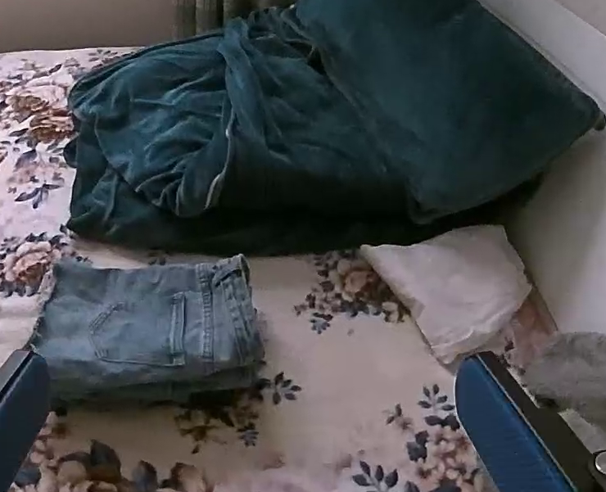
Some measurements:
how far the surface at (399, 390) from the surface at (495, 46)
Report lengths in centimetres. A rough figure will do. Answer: approx. 72 centimetres
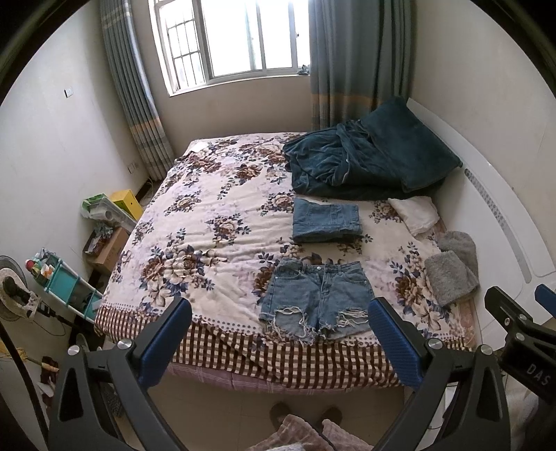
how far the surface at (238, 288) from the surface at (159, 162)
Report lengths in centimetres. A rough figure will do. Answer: approx. 231 centimetres
